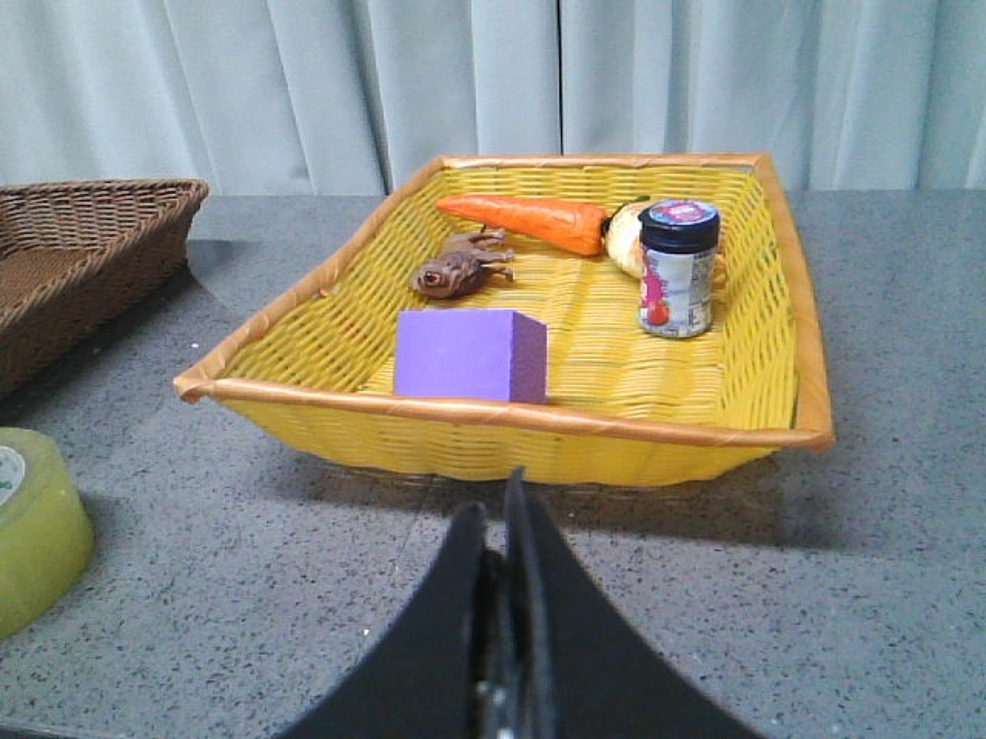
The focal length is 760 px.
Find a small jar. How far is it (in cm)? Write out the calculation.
Position in the image: (680, 230)
Edges: (678, 336), (680, 201)
Size in pixels = √((680 − 678)² + (336 − 201)²) = 135 px
Real size ≈ 8.5 cm
Depth = focal length × real size ÷ size in pixels = 760 × 8.5 ÷ 135 = 47.9 cm
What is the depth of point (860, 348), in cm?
48.3
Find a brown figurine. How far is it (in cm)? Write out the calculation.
Position in the image: (456, 273)
Edges: (412, 278), (508, 250)
Size in pixels = √((508 − 412)² + (278 − 250)²) = 100 px
Real size ≈ 7.9 cm
Depth = focal length × real size ÷ size in pixels = 760 × 7.9 ÷ 100 = 60.0 cm
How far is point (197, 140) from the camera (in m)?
0.85
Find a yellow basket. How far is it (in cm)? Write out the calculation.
Position in the image: (741, 385)
Edges: (245, 324), (815, 319)
Size in pixels = √((815 − 245)² + (324 − 319)²) = 570 px
Real size ≈ 29.8 cm
Depth = focal length × real size ÷ size in pixels = 760 × 29.8 ÷ 570 = 39.7 cm
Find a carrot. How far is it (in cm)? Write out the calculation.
Position in the image: (570, 224)
Edges: (440, 200), (601, 232)
Size in pixels = √((601 − 440)² + (232 − 200)²) = 164 px
Real size ≈ 13.8 cm
Depth = focal length × real size ÷ size in pixels = 760 × 13.8 ÷ 164 = 64.0 cm
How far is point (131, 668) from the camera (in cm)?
31.2
